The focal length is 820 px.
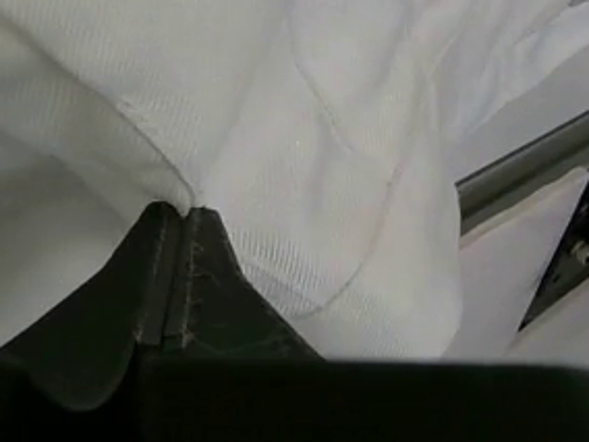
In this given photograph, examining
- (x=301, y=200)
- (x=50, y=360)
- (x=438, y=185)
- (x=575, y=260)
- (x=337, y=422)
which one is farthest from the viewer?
(x=575, y=260)

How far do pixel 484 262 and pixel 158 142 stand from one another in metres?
0.237

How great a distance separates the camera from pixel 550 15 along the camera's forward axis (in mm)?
277

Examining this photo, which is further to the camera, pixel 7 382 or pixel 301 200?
pixel 301 200

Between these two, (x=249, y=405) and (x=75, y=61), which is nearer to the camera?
(x=249, y=405)

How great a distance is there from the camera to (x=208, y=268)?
109 mm

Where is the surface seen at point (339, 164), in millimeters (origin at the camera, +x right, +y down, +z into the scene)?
(11, -14, 208)

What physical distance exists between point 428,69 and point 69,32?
0.125m

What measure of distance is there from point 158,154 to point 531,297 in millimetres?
335

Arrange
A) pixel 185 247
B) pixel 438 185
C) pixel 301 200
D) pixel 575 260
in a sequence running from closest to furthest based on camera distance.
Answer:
pixel 185 247 → pixel 301 200 → pixel 438 185 → pixel 575 260

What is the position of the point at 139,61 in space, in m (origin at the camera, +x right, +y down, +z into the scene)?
(-0.029, -0.030, 0.148)

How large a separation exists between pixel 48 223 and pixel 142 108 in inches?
1.45

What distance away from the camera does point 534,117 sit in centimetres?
32.4

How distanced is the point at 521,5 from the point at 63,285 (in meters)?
0.165

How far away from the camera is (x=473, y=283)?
36.7 cm

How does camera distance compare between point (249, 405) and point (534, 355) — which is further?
point (534, 355)

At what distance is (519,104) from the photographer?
30.7 cm

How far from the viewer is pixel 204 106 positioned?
165 millimetres

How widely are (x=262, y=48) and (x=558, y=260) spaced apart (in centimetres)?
31.0

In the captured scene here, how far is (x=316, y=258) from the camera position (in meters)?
0.201

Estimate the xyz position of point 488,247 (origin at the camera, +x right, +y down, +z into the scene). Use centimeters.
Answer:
(8.1, 1.0, 35.5)

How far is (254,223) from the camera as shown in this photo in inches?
7.22

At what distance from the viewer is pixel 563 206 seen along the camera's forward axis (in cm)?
39.5
